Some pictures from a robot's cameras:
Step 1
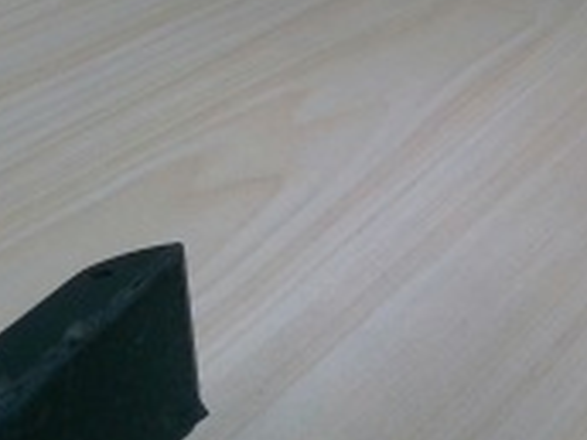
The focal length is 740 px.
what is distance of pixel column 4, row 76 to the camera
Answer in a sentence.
Its depth is about 0.241 m.
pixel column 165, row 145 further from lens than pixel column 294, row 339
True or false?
True
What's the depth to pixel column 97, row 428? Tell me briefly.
0.078 m or so.
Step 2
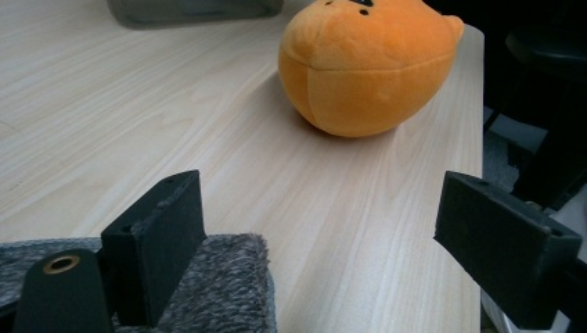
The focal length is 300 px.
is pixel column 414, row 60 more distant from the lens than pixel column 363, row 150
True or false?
False
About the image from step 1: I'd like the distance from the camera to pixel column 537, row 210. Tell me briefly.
Estimated at 0.187 m.
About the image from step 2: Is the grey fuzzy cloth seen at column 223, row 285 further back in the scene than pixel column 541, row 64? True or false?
False
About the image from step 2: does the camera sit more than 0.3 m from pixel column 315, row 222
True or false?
False
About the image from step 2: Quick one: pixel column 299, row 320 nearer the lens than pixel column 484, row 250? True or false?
False
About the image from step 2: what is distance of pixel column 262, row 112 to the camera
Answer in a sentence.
It's 0.261 m away.
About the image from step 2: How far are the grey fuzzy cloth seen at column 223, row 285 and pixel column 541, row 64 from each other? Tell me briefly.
About 0.417 m, straight-line.
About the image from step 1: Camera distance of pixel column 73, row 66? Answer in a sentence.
I'd say 0.243 m.
